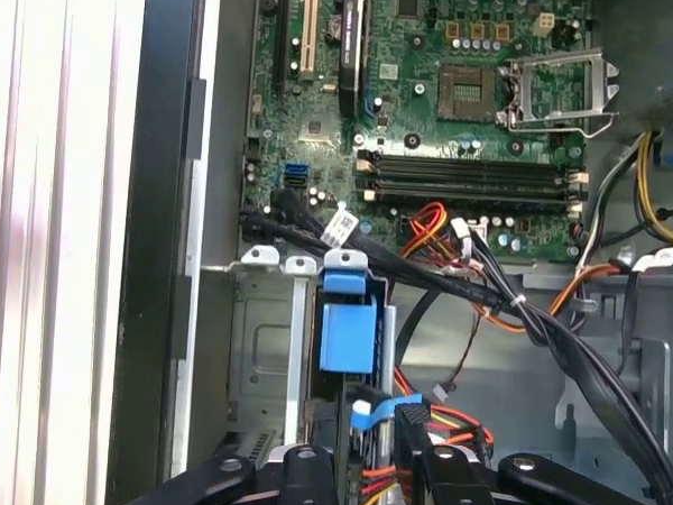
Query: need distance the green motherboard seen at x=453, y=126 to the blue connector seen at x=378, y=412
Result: 8.8 in
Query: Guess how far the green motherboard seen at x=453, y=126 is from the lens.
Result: 12.7 in
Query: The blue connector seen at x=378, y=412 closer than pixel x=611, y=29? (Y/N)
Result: Y
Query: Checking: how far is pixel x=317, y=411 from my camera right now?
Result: 7.1 in
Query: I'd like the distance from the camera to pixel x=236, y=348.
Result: 12.9 in
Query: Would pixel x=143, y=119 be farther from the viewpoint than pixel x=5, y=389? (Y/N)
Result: N
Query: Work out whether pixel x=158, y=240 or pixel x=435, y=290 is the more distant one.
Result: pixel x=435, y=290
